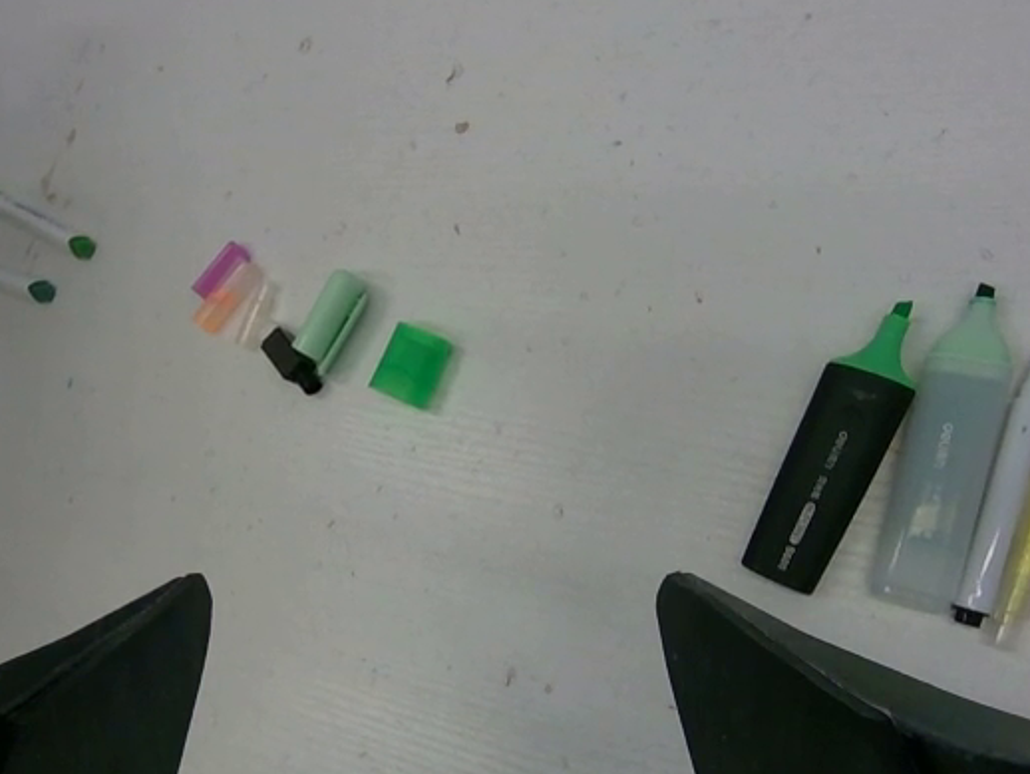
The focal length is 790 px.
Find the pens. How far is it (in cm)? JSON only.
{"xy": [832, 472], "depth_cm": 24.7}
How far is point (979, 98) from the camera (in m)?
0.257
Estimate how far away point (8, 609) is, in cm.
41.7
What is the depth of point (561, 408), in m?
0.303
